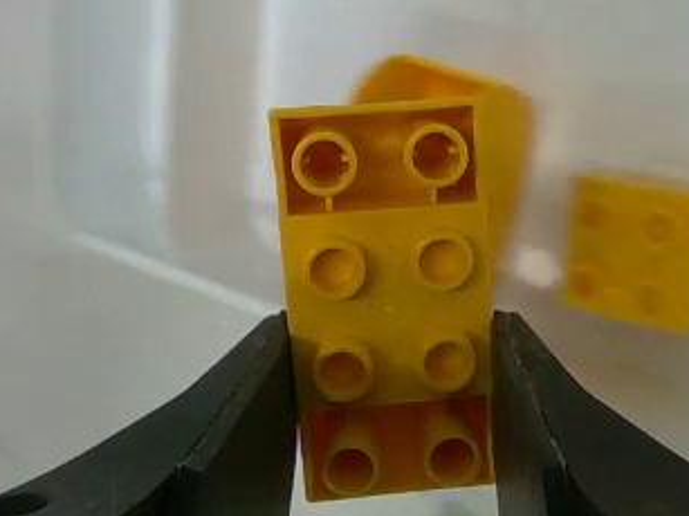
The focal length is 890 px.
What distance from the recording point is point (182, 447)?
9.3cm

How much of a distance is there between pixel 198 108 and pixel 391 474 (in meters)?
0.166

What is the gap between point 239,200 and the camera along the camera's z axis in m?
0.297

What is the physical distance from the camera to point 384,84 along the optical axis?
0.215 m

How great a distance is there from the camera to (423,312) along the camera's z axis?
0.439ft

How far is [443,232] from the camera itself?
0.424 ft

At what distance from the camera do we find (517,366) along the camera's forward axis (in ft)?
0.377

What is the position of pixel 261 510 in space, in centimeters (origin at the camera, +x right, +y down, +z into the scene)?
(-1.0, 3.0, 11.0)

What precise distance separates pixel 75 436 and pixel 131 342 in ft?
0.227

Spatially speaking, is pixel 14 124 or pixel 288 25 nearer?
pixel 288 25

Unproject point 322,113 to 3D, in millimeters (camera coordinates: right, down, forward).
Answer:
(-3, -21, 129)

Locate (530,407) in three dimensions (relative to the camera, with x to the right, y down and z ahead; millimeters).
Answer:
(21, 17, 100)

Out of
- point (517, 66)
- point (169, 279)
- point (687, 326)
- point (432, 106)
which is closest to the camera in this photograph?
point (432, 106)

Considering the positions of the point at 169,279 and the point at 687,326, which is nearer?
the point at 687,326

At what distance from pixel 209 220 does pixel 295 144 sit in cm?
16.2

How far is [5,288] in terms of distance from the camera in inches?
17.10

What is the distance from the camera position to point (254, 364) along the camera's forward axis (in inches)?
4.74

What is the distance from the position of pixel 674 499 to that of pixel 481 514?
0.200 m

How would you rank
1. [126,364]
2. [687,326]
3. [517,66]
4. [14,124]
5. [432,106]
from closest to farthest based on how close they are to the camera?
[432,106] < [687,326] < [517,66] < [126,364] < [14,124]

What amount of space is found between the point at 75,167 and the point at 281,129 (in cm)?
20.9

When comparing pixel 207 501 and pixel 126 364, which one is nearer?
pixel 207 501

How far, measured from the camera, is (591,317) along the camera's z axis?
22.6 centimetres

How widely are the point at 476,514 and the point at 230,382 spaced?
0.172 metres
